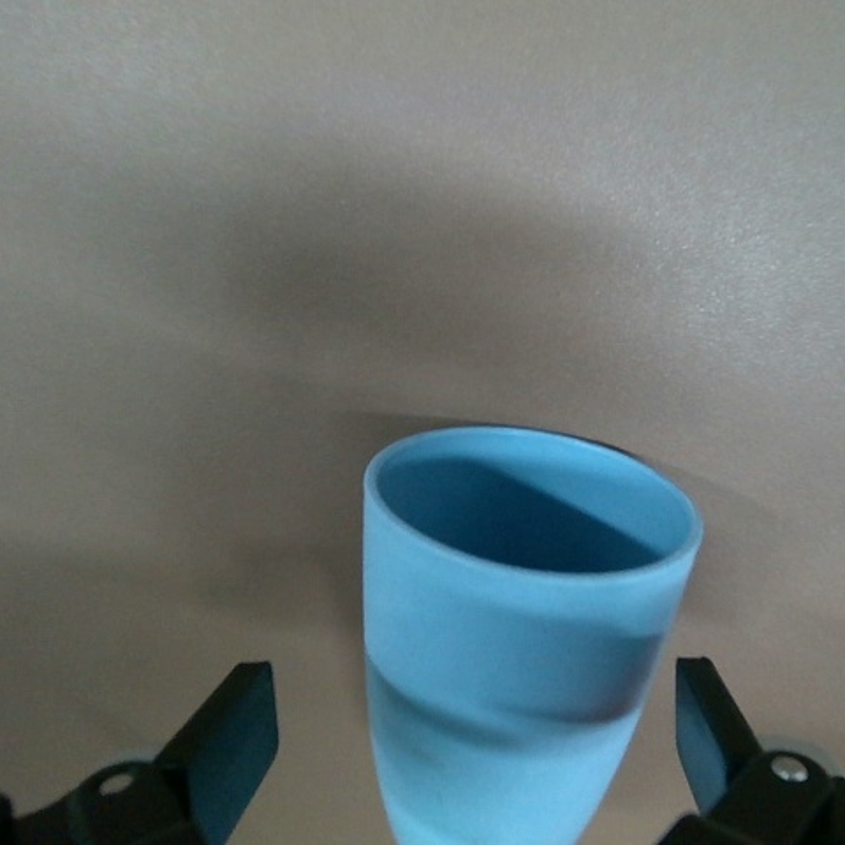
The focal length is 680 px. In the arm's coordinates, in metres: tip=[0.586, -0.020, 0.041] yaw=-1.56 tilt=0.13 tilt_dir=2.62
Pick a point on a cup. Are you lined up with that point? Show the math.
Cup: at (521, 636)
Spot straight below the gripper: (477, 673)
Error right in the picture ≈ 0.012 m
Error up in the picture ≈ 0.022 m
Picture right, in the arm's axes = (cos(yaw), sin(yaw)) = (cos(-1.56), sin(-1.56)) = (0.011, -1.000)
Picture up, in the arm's axes = (-sin(yaw), cos(yaw)) = (1.000, 0.011)
Move = error right × picture right + error up × picture up = 0.012 × (0.011, -1.000) + 0.022 × (1.000, 0.011) = (0.022, -0.012) m
Goal = tip + move = (0.586, -0.020) + (0.022, -0.012) = (0.608, -0.032) m
Distance to move = √(0.022² + (-0.012)²) = 0.025 m
Lined up (within 0.02 m)? 0.025 ≥ 0.02, so no
